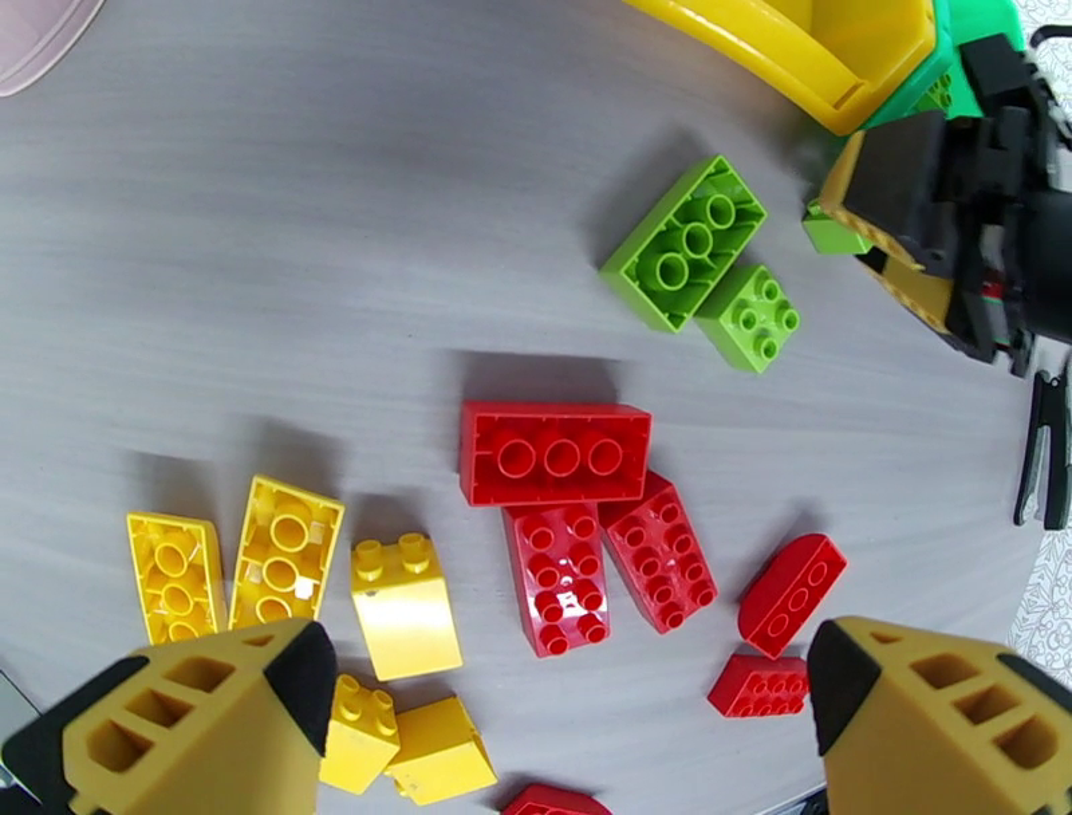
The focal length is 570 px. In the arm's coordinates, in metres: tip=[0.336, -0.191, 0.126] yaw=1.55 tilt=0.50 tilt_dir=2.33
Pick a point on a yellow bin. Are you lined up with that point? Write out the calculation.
Yellow bin: at (858, 35)
Spot straight below the gripper: (439, 490)
Error right in the image ~ 0.175 m
Error up in the image ~ 0.202 m
Image right, in the arm's axes = (cos(yaw), sin(yaw)) = (cos(1.55), sin(1.55)) = (0.021, 1.000)
Image up, in the arm's axes = (-sin(yaw), cos(yaw)) = (-1.000, 0.021)
Move = error right * image right + error up * image up = 0.175 * (0.021, 1.000) + 0.202 * (-1.000, 0.021) = (-0.198, 0.179) m
Goal = tip + move = (0.336, -0.191) + (-0.198, 0.179) = (0.138, -0.012) m
Length of the move = sqrt((-0.198)**2 + 0.179**2) = 0.267 m
Lined up (within 0.02 m)? 0.267 >= 0.02, so no
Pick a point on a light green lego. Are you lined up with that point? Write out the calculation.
Light green lego: at (749, 318)
Spot straight below the gripper: (439, 490)
Error right in the image ~ 0.118 m
Error up in the image ~ 0.062 m
Image right, in the arm's axes = (cos(yaw), sin(yaw)) = (cos(1.55), sin(1.55)) = (0.021, 1.000)
Image up, in the arm's axes = (-sin(yaw), cos(yaw)) = (-1.000, 0.021)
Move = error right * image right + error up * image up = 0.118 * (0.021, 1.000) + 0.062 * (-1.000, 0.021) = (-0.060, 0.119) m
Goal = tip + move = (0.336, -0.191) + (-0.060, 0.119) = (0.276, -0.072) m
Length of the move = sqrt((-0.060)**2 + 0.119**2) = 0.133 m
Lined up (within 0.02 m)? 0.133 >= 0.02, so no
